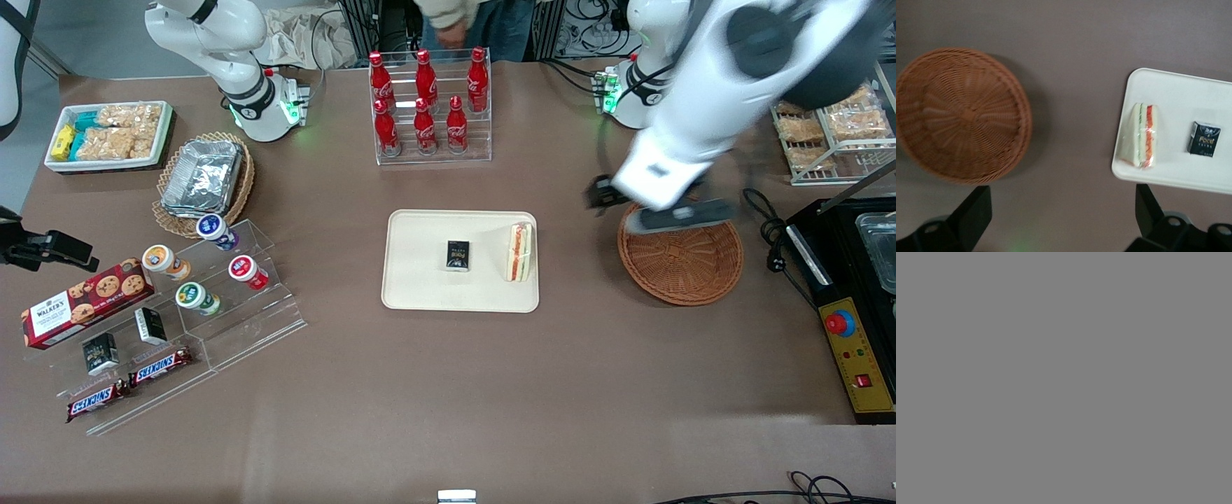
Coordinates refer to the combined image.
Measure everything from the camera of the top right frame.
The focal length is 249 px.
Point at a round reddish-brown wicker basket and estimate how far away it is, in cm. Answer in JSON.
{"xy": [959, 115], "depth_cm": 55.1}
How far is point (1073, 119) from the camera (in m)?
0.569
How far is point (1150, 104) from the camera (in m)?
0.564
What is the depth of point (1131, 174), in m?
0.598
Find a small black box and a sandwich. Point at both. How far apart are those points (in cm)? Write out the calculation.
Small black box: at (1203, 139), depth ~ 55.5 cm
Sandwich: at (1144, 136), depth ~ 55.3 cm
Difference across the image ~ 13.3 cm
Depth difference = 55.5 - 55.3 = 0.2 cm
Distance = sqrt(difference across the image**2 + depth difference**2) = sqrt(13.3**2 + 0.2**2) = 13.3 cm
